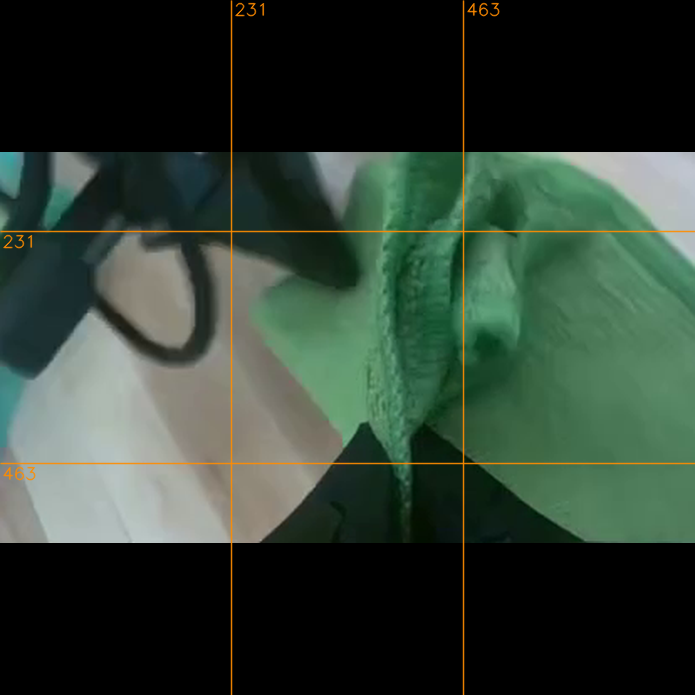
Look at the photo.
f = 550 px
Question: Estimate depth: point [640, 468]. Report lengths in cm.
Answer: 16.1 centimeters

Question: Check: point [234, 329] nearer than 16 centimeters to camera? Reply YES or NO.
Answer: NO

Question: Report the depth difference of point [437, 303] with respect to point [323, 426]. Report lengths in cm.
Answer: -9.9 centimeters

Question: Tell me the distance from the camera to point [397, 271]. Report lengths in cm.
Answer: 12.0 centimeters

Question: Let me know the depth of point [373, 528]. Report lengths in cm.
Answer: 6.5 centimeters

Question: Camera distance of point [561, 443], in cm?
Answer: 16.8 centimeters

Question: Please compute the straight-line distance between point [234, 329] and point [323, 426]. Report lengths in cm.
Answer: 6.2 centimeters

